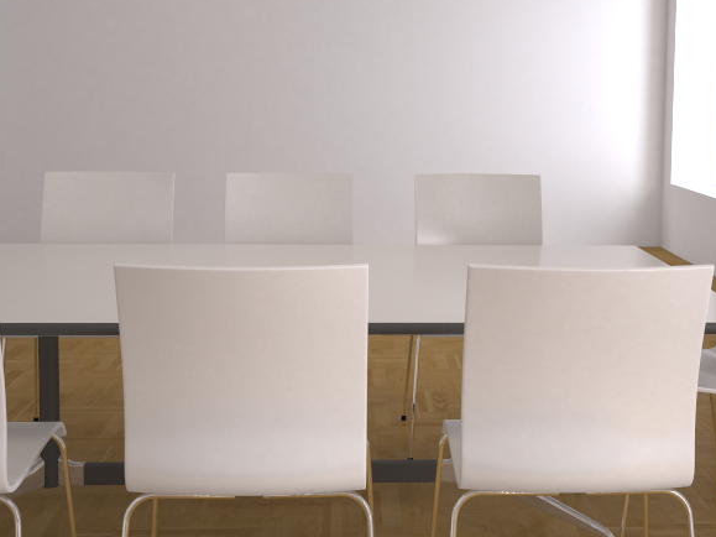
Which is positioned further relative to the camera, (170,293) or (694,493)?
(694,493)

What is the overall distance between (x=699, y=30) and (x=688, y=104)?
0.57 m

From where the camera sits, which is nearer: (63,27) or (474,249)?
(474,249)

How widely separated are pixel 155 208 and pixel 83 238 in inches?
11.0

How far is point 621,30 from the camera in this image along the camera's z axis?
828 centimetres

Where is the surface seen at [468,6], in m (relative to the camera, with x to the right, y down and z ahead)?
(0.84, -2.00, 8.25)

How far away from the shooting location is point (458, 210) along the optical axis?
408 cm

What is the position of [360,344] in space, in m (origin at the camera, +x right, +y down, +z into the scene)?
(0.01, 0.15, 2.14)

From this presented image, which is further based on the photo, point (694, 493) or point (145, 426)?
point (694, 493)

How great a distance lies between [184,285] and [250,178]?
2.08 meters

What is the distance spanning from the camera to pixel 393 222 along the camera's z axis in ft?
28.0

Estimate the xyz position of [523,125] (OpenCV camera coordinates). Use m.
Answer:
(1.29, -1.11, 8.40)

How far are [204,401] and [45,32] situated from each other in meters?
6.76

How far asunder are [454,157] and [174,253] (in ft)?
17.0

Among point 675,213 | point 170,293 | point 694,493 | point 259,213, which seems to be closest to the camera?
point 170,293

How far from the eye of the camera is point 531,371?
7.05 ft

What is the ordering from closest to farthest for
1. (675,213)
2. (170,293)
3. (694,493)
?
(170,293) → (694,493) → (675,213)

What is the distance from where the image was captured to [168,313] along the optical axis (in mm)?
2088

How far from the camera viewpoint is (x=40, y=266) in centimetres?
325

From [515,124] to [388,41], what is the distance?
117 centimetres

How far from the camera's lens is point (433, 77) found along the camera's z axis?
834cm

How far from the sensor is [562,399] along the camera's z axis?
2.16 m

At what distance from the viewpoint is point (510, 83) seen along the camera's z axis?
27.4ft
